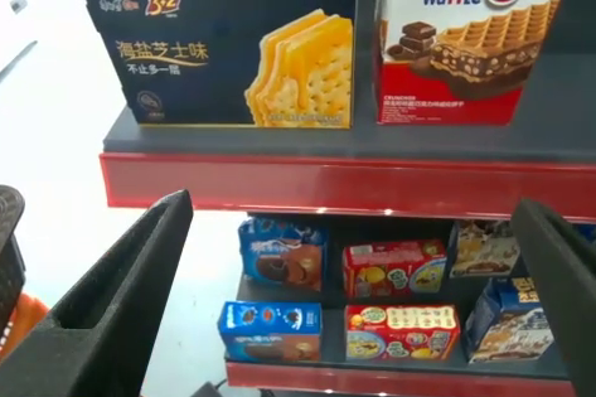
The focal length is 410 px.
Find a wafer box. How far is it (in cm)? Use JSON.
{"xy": [460, 44], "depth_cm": 24.3}
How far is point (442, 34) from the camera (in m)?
0.239
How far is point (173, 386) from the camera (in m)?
1.067
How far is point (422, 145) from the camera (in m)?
0.270
